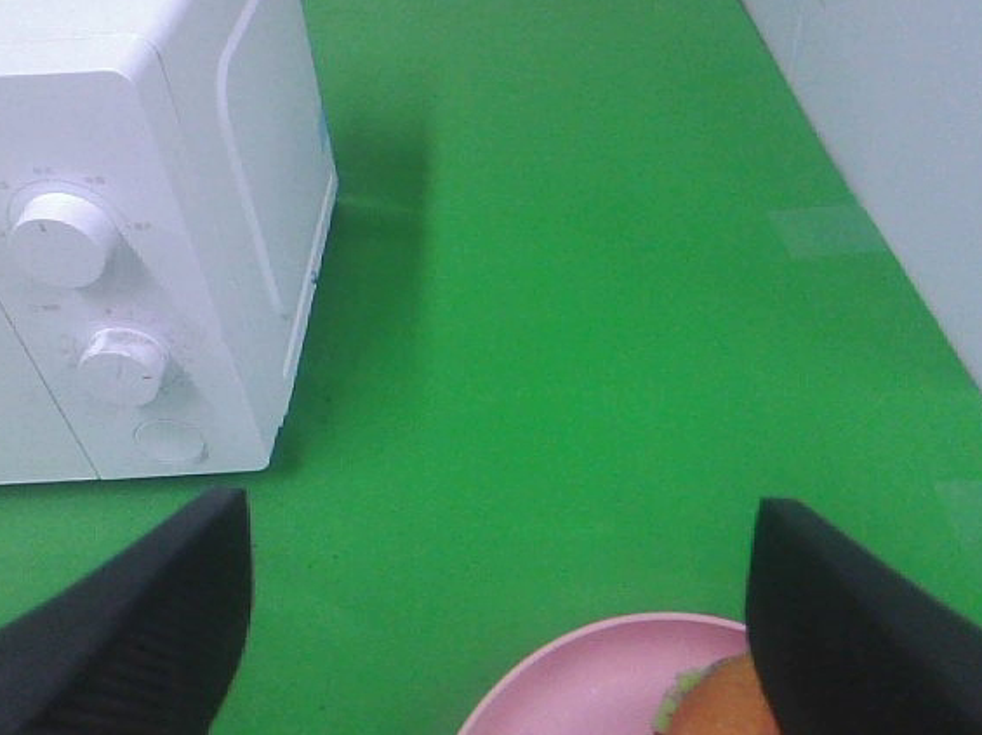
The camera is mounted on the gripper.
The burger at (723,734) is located twenty-one centimetres from the end effector's fingertips.
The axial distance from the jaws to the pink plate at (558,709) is nineteen centimetres.
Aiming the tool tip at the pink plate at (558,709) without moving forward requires three centimetres right and twenty-one centimetres down.
